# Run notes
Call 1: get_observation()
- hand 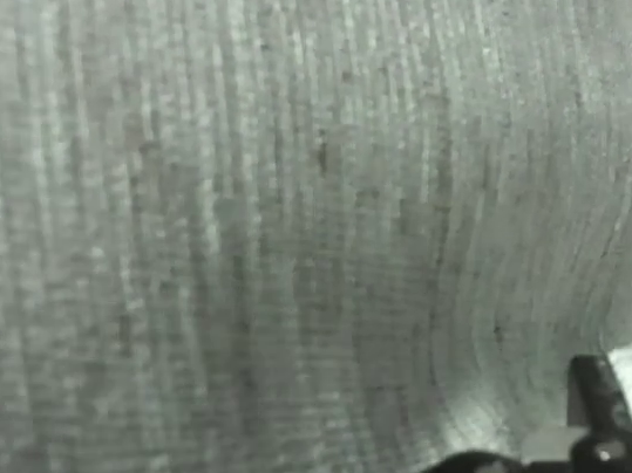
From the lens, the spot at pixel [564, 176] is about 0.175 m away.
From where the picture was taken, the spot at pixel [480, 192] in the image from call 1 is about 0.168 m away.
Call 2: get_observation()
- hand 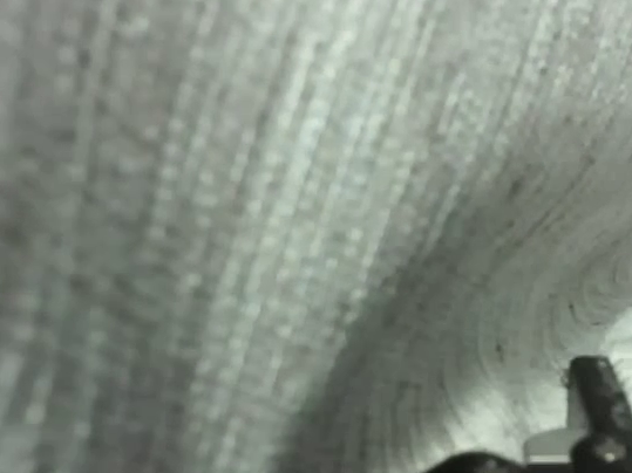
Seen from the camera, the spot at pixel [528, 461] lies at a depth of 0.127 m.
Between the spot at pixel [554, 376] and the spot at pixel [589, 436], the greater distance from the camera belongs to the spot at pixel [554, 376].
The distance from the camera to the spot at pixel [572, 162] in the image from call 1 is 0.176 m.
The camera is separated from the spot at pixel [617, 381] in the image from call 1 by 0.146 m.
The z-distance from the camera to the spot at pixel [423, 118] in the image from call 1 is 0.164 m.
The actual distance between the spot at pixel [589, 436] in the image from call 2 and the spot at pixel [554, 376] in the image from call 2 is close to 0.029 m.
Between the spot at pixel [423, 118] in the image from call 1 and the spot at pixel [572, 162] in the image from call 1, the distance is 0.035 m.
